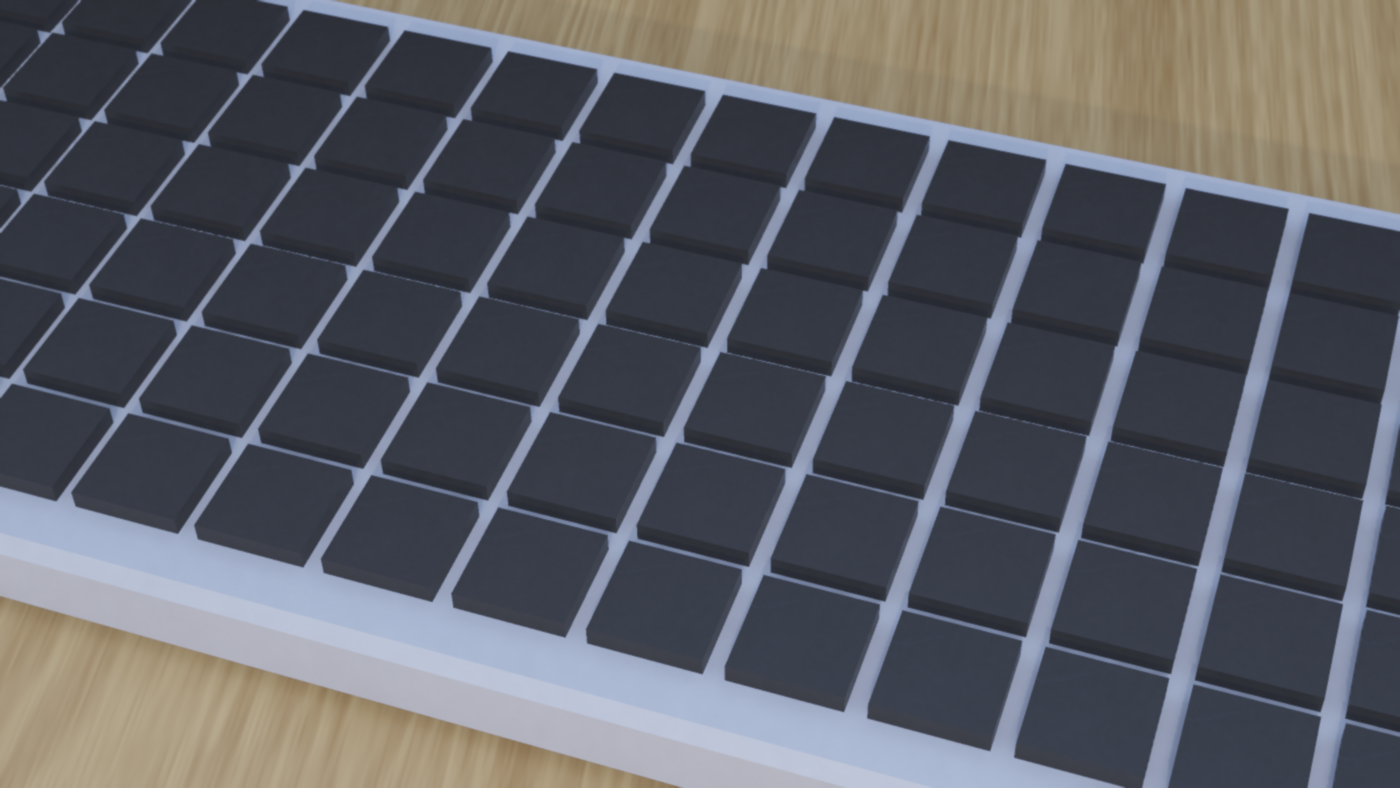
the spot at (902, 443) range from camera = 13 inches
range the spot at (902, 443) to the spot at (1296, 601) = 2 inches
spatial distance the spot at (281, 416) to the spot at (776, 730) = 3 inches
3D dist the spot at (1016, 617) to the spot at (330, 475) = 4 inches
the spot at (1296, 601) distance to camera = 12 inches
